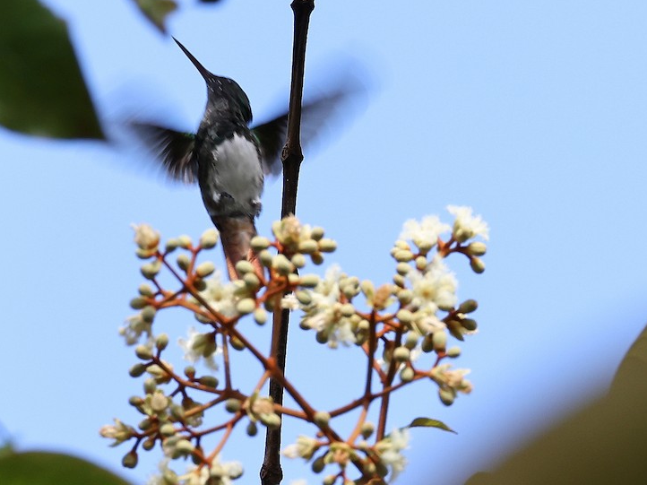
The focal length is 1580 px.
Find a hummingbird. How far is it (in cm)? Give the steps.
Pixel: (229, 157)
Endpoints: (229, 275), (237, 82)
Size in pixels = sqrt((237 - 229)**2 + (275 - 82)**2) = 193 px
Real size ~ 7.3 cm
Depth = focal length * real size / size in pixels = 1580 * 7.3 / 193 = 59.8 cm
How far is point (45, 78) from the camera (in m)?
0.28
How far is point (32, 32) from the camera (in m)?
0.28
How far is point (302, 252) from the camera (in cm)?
37.8
